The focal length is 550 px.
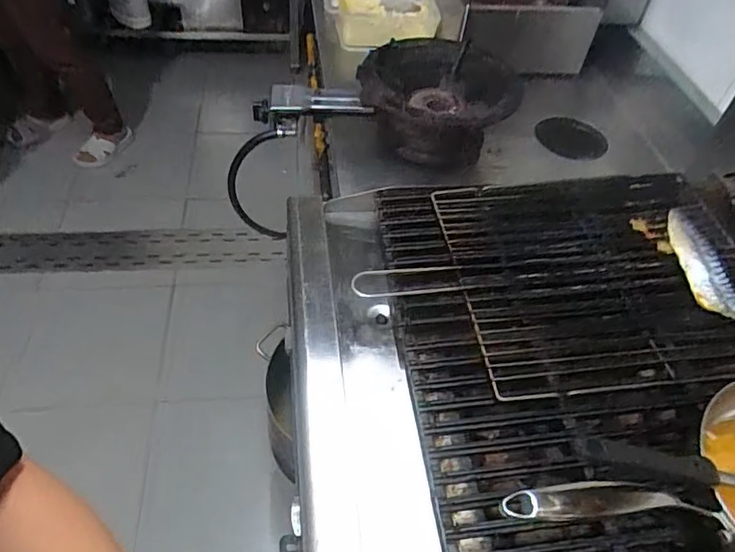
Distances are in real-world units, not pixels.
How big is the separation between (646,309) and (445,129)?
545 mm

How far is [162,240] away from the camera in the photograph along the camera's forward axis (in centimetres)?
183.2

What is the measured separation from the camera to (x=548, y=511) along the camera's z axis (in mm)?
418

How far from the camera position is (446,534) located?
0.509m

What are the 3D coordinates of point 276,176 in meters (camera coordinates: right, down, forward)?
(-0.217, -0.236, 1.320)

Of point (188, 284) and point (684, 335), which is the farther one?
point (188, 284)

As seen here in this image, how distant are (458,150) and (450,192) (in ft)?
1.163

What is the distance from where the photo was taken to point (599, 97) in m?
1.384

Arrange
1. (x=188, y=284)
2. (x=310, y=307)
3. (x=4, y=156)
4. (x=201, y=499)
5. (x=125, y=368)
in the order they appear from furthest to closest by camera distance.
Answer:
1. (x=4, y=156)
2. (x=188, y=284)
3. (x=125, y=368)
4. (x=201, y=499)
5. (x=310, y=307)

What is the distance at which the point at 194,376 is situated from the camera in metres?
1.543

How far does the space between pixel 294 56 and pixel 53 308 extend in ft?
4.747

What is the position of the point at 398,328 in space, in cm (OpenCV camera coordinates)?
(3.7, 6.3, 65.5)

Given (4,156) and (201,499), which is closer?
(201,499)

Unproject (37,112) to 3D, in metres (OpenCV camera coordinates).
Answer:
(-1.198, -0.593, 1.998)

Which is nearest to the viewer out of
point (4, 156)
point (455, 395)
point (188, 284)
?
point (455, 395)

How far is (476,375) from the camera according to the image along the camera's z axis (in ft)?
2.010

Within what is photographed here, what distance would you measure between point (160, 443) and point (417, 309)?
108.6 cm

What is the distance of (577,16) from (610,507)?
1.219 meters

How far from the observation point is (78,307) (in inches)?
64.57

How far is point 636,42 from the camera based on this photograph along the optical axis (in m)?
1.282

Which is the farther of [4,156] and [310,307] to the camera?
[4,156]

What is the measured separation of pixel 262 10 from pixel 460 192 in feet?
5.974

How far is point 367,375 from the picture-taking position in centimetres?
67.3
